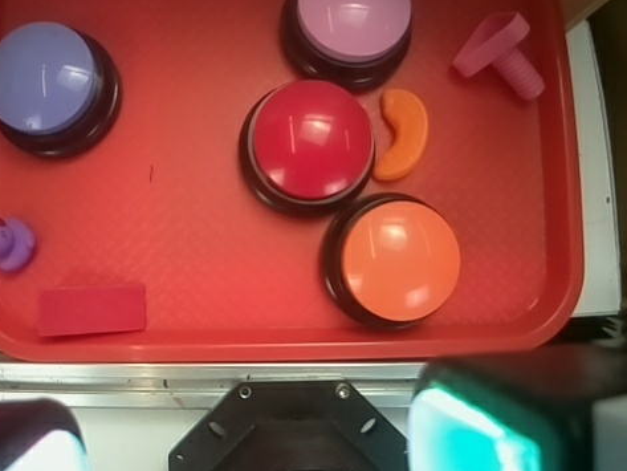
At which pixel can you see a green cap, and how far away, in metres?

Not in the image

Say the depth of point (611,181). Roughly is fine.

0.33 m

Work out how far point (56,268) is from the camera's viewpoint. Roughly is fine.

0.26 m

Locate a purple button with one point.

(43,77)

